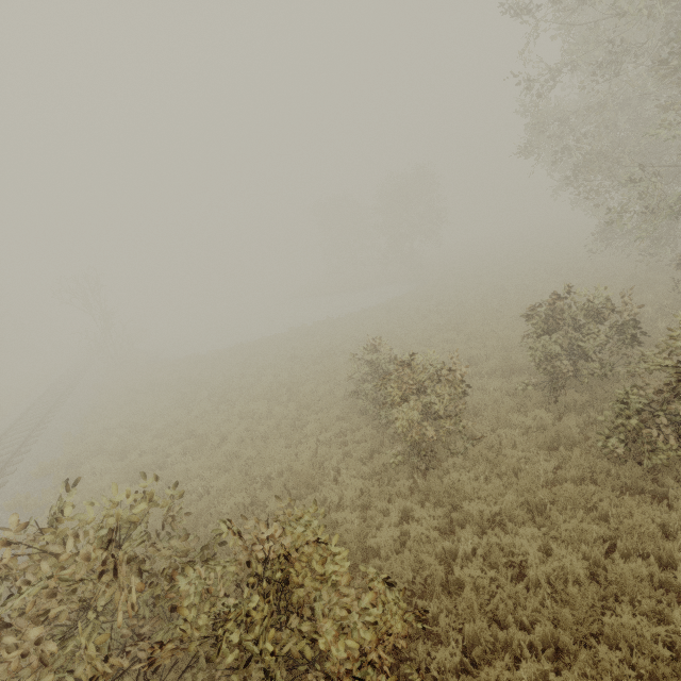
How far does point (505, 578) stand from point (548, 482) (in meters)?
2.56

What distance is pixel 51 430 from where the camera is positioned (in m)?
16.4

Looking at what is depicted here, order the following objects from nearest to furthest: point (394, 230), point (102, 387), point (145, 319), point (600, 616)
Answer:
point (600, 616)
point (102, 387)
point (394, 230)
point (145, 319)

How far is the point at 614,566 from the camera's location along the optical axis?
186 inches

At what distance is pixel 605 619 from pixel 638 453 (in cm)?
437

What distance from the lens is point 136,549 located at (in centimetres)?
729

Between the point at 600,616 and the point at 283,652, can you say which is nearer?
the point at 283,652

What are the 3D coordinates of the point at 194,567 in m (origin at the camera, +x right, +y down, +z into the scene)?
(-1.68, 2.60, 3.90)

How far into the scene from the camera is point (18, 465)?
1316 centimetres

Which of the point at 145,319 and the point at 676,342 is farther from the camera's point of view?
the point at 145,319

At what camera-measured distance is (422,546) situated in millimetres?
5582

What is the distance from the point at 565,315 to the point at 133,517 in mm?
10090

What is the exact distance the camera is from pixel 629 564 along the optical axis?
4.73 meters

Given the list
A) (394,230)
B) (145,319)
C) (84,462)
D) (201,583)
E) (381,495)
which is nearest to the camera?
(201,583)

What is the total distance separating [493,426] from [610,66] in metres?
12.5

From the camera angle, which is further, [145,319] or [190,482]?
[145,319]

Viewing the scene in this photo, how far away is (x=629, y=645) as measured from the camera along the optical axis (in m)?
4.17

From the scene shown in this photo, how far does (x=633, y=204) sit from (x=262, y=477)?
14.7m

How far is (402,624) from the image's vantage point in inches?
160

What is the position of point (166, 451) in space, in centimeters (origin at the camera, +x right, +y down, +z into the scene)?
(-620, 396, 1213)
